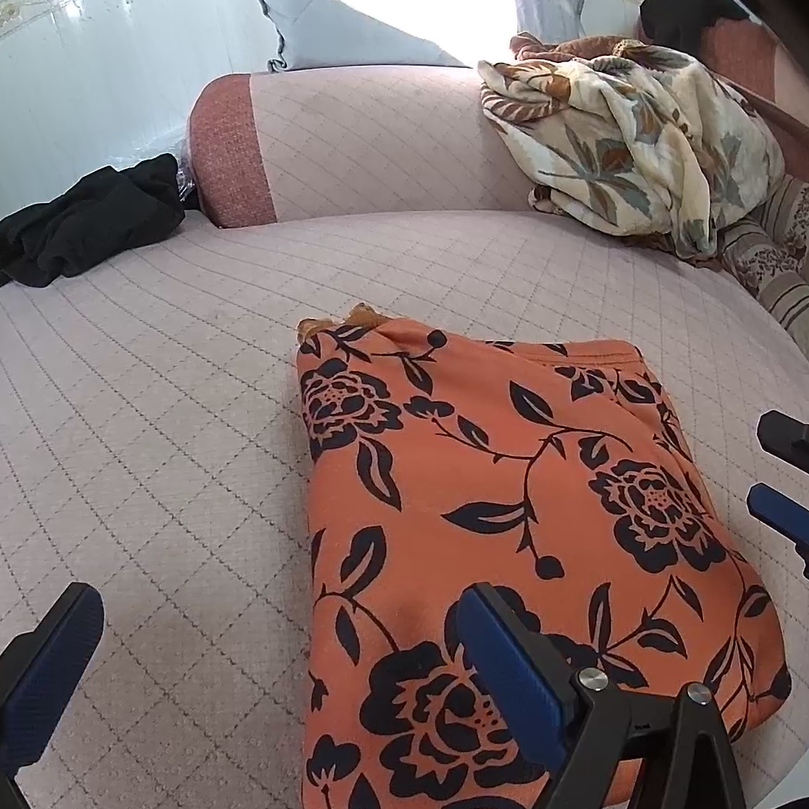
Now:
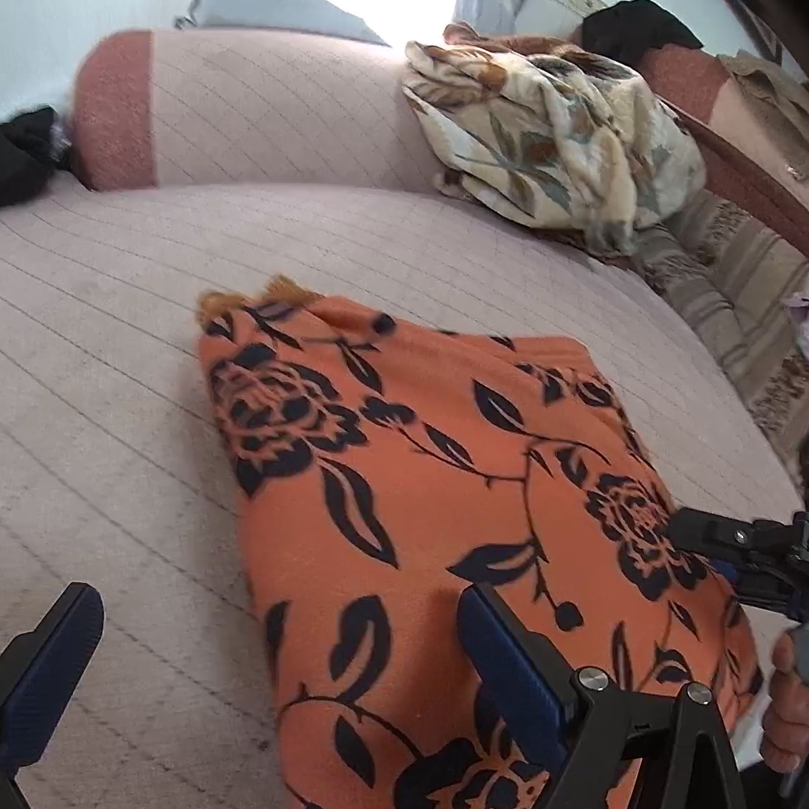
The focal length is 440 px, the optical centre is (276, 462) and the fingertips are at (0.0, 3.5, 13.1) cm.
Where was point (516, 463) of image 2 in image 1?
[530, 446]
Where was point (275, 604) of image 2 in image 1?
[317, 531]
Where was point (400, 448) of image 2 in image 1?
[429, 432]
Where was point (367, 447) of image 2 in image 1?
[400, 430]
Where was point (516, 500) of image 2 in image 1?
[518, 473]
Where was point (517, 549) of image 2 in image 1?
[509, 509]
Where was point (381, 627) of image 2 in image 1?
[380, 547]
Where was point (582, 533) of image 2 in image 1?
[579, 504]
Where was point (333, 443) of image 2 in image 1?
[374, 427]
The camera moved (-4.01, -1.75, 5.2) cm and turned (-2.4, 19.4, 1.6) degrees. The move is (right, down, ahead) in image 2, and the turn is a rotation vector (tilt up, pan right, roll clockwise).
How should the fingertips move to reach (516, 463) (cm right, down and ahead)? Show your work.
Match in image 1: (530, 446)
Lens distortion: noticeable, but triangulation still works here
With the camera's turn undone = (530, 446) rotated by (2.4, -19.4, -1.6) degrees = (358, 426)
Parallax in x = 358 - 516 = -158 px
Pixels from centre = 358 - 276 = 82 px
Depth = (focal length * move right - pixels from centre * move ahead) / parallax = (440 * (-4.01) - 82 * 5.2) / (-158) = (-1764.4 - 426.4) / (-158) = -2190.8 / (-158) = 13.9 cm
Right of the camera ≈ 8.5 cm
Down from the camera ≈ 0.1 cm
From the fingertips = (right, down, depth) - fingertips = (8.5, 0.1, 13.9) - (0.0, 3.5, 13.1) = (8.5, -3.4, 0.8) cm
Between the fingers? no
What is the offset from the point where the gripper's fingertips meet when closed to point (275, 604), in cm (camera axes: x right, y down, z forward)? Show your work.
Match in image 1: (317, 531)
Lens distortion: small
With the camera's turn undone = (317, 531) rotated by (2.4, -19.4, -1.6) degrees = (168, 515)
Parallax in x = 168 - 275 = -107 px
Pixels from centre = 168 - 276 = -108 px
Depth = (focal length * move right - pixels from centre * move ahead) / parallax = (440 * (-4.01) - (-108) * 5.2) / (-107) = (-1764.4 - (-561.6)) / (-107) = -1202.8 / (-107) = 11.2 cm
Right of the camera = (x - centre x) * depth / focal length = (275 - 276) * 11.2 / 440 = 0.0 cm
Down from the camera = (y - centre y) * depth / focal length = (604 - 462) * 11.2 / 440 = 3.6 cm
From the fingertips = (right, down, depth) - fingertips = (0.0, 3.6, 11.2) - (0.0, 3.5, 13.1) = (0.0, 0.1, -1.9) cm
Between the fingers? yes
